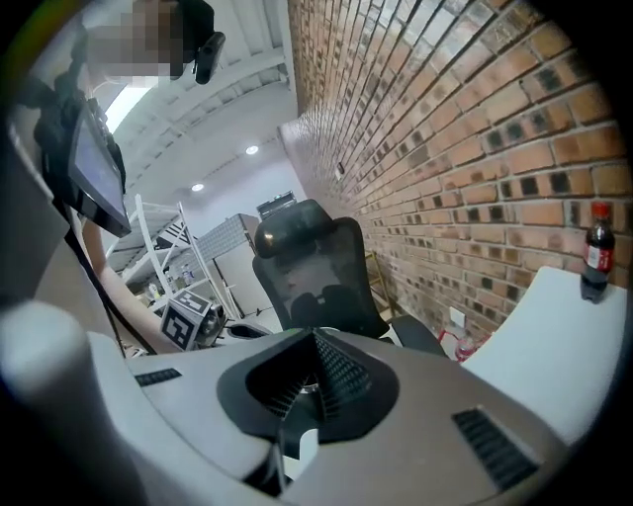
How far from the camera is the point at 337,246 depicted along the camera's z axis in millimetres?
583

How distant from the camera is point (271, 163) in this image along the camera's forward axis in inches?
169.64

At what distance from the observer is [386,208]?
0.81 meters

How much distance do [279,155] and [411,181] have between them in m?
4.99

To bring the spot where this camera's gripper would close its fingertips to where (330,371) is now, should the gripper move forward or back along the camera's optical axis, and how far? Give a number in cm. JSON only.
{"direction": "back", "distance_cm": 2.7}

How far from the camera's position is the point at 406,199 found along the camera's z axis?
1.964 feet

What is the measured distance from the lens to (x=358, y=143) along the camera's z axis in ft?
2.41

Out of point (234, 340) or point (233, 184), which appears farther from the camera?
point (233, 184)

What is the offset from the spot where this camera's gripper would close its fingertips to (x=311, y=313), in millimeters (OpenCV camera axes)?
(-8, 217, 521)

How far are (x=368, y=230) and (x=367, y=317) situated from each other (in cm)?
84.5

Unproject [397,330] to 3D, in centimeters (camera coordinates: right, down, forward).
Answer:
(25.2, 23.9, 39.1)

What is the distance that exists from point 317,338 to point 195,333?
0.19 m

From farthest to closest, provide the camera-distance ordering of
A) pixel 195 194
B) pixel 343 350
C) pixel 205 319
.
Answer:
pixel 195 194
pixel 205 319
pixel 343 350

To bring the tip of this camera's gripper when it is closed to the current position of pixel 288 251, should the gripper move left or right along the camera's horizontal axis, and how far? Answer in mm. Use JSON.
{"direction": "left", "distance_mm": 103}

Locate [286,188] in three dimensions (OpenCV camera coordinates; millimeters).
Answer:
(-900, -2052, 4512)

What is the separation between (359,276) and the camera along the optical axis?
0.57 meters

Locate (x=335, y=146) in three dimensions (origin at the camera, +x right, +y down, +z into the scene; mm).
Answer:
(169, -839, 1035)

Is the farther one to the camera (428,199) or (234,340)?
(428,199)

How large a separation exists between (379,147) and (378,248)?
789mm

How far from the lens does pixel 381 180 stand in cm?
72.5

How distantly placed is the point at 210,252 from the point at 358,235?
9.650ft

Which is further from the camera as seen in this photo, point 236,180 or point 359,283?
point 236,180

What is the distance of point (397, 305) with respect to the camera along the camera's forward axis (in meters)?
1.24

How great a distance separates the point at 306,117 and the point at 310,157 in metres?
0.72

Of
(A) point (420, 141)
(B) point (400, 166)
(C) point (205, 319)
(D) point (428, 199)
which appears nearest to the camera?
(C) point (205, 319)

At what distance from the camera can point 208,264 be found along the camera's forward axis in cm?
255.8

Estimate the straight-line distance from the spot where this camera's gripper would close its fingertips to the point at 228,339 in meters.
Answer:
0.18
